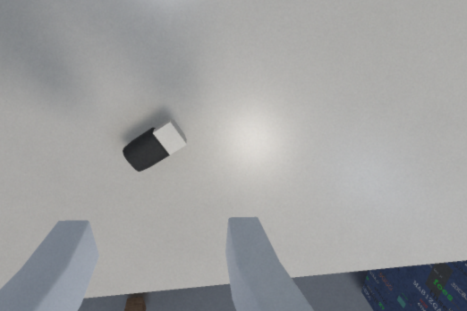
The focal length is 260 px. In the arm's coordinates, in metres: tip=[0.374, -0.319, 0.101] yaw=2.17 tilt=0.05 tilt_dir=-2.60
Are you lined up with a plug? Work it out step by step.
Plug: at (155, 145)
Where the gripper would land: (173, 146)
Gap right in the picture: about -0.008 m
Gap up in the picture: about 0.006 m
Picture right, in the arm's axes = (cos(yaw), sin(yaw)) = (cos(2.17), sin(2.17)) = (-0.564, 0.826)
Picture up, in the arm's axes = (-sin(yaw), cos(yaw)) = (-0.826, -0.564)
Move = gap right * picture right + gap up * picture up = -0.008 * (-0.564, 0.826) + 0.006 * (-0.826, -0.564) = (0.000, -0.010) m
Goal = tip + move = (0.374, -0.319) + (0.000, -0.010) = (0.374, -0.329) m
Distance to move = sqrt(0.000^2 + (-0.010)^2) = 0.010 m
Lined up (within 0.02 m)? 0.010 < 0.02, so yes
